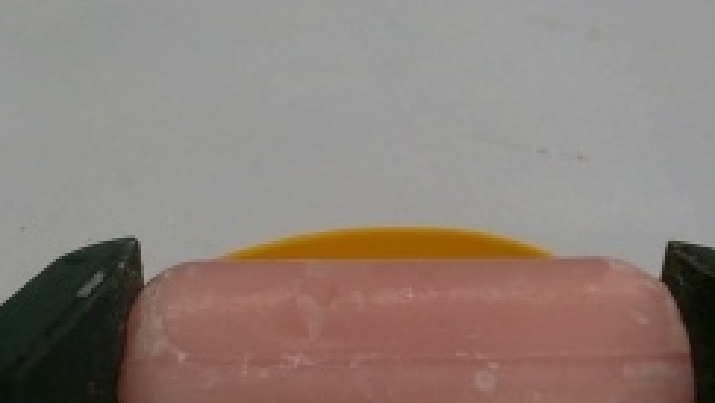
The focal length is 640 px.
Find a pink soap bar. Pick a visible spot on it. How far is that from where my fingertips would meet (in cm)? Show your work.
Where the fingertips would meet: at (390, 281), depth ≈ 11.4 cm
Pink soap bar: at (325, 375), depth ≈ 7.8 cm
Ahead = object depth - fingertip depth = 7.8 - 11.4 = -3.6 cm
Right of the fingertips ≈ -1.1 cm
Down from the fingertips ≈ 0.9 cm
Total distance = sqrt(ahead^2 + right^2 + down^2) = sqrt((-3.6)^2 + (-1.1)^2 + 0.9^2) = 3.9 cm
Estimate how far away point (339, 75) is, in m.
0.256
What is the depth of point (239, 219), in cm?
21.7
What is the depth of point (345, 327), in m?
0.081
